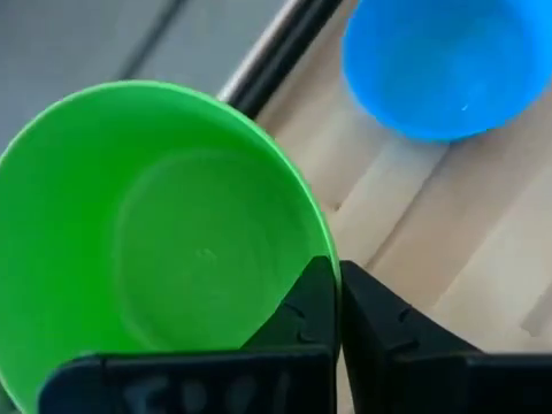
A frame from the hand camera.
**the green mini bowl at (x=154, y=243) vs the point at (x=421, y=82), which is further away**
the point at (x=421, y=82)

**is the camera less than 500 millimetres away from the point at (x=490, y=110)**
yes

**Where along the depth axis is the point at (x=400, y=303), counting from the camera?**
75 millimetres

**Can you estimate how far the green mini bowl at (x=154, y=243) is from the point at (x=421, y=82)?**
206 millimetres

**Find the real distance, not the image one, between the point at (x=476, y=212) and the point at (x=343, y=315).**
179 millimetres

**whether the point at (x=312, y=183) is farther from the viewer than the point at (x=343, y=315)**
yes

**How far apart are the point at (x=372, y=162) and the point at (x=312, y=183) in real space, point to point?**
45 millimetres

